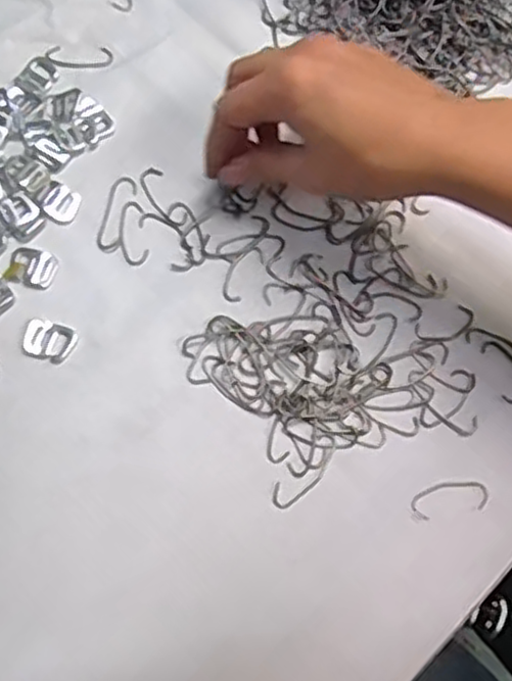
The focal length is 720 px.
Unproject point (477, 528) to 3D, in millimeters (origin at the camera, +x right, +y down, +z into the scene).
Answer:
(103, 88, 340)

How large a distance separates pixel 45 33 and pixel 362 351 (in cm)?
25.5

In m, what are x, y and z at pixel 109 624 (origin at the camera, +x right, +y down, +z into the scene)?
(-0.063, 0.122, 0.312)

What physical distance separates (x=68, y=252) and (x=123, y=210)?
0.036 metres

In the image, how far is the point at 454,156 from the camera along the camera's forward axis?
283mm

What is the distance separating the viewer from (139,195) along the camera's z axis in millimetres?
385

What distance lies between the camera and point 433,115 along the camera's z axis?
0.287m

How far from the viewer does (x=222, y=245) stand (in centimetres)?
37.8

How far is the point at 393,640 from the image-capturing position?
32.4 centimetres

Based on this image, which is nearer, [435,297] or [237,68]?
[237,68]

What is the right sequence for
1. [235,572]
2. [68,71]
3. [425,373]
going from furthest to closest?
[68,71]
[425,373]
[235,572]

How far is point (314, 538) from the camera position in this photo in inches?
13.24

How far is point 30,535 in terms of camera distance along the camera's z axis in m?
0.322

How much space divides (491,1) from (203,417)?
0.295 m

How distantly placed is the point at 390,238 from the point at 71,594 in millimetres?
233

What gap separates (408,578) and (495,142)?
19.4 centimetres

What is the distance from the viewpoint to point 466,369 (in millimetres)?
362

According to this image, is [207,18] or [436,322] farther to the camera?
[207,18]

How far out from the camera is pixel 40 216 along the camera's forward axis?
14.83 inches

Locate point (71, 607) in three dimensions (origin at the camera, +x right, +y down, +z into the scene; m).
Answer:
(-0.079, 0.115, 0.313)

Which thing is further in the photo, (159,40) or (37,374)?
(159,40)

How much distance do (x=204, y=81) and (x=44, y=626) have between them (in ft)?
0.950

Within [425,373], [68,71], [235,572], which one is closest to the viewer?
[235,572]
